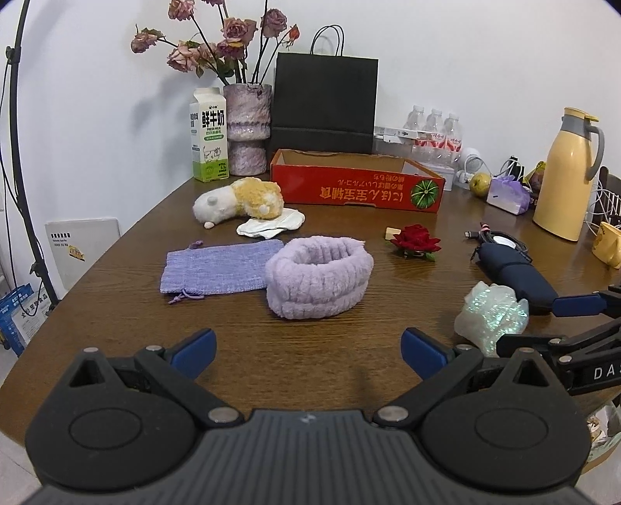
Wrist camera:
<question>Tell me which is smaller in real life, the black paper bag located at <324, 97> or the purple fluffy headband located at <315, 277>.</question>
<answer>The purple fluffy headband.</answer>
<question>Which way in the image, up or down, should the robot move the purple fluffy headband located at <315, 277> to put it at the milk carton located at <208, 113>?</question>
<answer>Up.</answer>
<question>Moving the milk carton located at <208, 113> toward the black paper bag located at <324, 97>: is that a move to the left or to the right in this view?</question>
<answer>Right.</answer>
